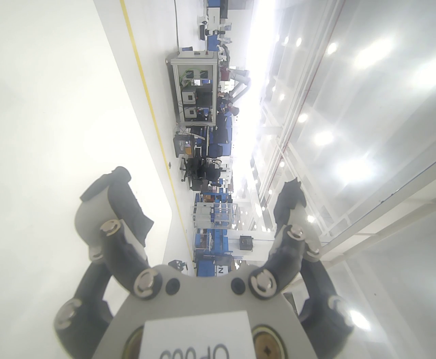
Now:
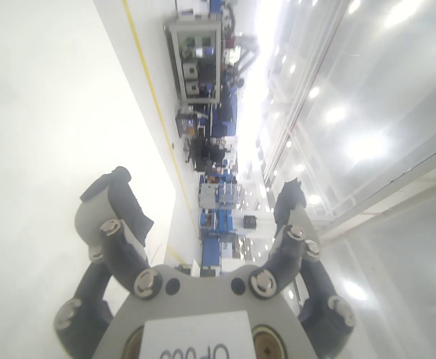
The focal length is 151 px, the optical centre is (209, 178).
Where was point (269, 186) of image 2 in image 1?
[264, 205]
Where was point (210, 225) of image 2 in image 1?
[205, 246]
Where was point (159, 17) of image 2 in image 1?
[162, 52]
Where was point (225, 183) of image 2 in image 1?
[221, 202]
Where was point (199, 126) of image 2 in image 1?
[195, 147]
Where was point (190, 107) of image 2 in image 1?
[188, 129]
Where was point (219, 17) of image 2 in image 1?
[215, 54]
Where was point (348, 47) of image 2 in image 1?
[329, 80]
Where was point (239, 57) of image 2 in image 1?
[234, 87]
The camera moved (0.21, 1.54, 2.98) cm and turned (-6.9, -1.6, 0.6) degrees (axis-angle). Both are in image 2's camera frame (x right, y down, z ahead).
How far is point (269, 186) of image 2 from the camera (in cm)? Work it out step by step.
Match in image 1: (264, 205)
Lens distortion: small
Without the rotation = (264, 205) rotated by (6.9, 1.6, -0.6) degrees = (268, 186)
Shift in x = 268 - 269 = -1 px, too small to triangulate
Depth by eye ≈ 750.8 cm
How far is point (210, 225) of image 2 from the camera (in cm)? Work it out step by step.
Match in image 1: (205, 246)
Lens distortion: small
Without the rotation = (205, 246) rotated by (6.9, 1.6, -0.6) degrees = (210, 225)
Shift in x = 210 - 210 = 0 px, too small to triangulate
Depth by eye ≈ 648.5 cm
